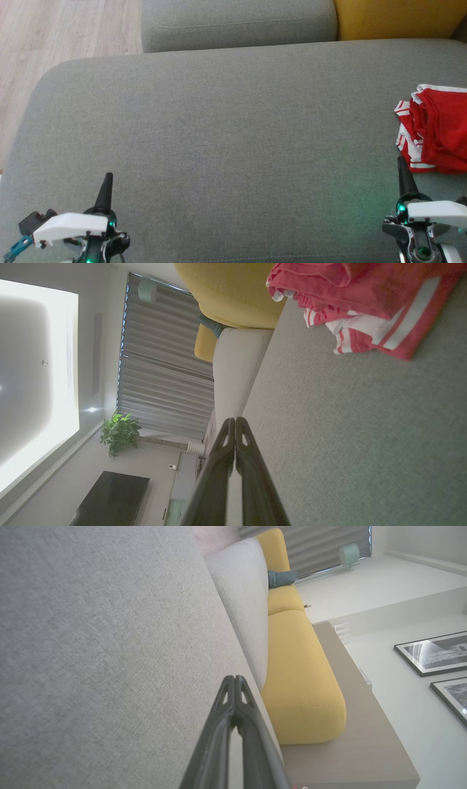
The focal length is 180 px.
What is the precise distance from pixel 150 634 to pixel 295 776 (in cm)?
91.9

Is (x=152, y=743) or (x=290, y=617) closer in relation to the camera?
(x=152, y=743)

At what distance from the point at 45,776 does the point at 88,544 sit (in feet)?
0.538

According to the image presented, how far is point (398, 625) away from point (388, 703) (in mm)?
1067

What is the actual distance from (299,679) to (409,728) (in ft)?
2.807

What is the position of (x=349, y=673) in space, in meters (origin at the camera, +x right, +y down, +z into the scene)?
(0.791, 0.056, 1.203)

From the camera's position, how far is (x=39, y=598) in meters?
0.101

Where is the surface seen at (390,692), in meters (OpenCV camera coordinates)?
(1.173, 0.204, 1.292)

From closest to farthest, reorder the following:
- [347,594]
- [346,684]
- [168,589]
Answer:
[168,589], [346,684], [347,594]

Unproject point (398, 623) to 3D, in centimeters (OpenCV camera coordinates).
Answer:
(170.4, -44.0, 177.4)

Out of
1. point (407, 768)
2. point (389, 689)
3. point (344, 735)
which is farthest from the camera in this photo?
point (389, 689)

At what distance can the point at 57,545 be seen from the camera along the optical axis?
0.373 ft

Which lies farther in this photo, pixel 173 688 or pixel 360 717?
pixel 360 717

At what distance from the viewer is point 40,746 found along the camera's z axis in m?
0.093

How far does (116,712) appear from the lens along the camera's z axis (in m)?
0.134

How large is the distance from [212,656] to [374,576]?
3.129m

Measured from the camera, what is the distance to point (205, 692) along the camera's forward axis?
24.3 centimetres

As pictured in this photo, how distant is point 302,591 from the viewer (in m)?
2.811

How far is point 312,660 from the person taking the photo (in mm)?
972

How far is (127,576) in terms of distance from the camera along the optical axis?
0.538 feet

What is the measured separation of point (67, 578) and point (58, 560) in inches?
0.49

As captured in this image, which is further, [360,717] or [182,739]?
[360,717]

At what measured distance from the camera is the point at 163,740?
0.548 feet
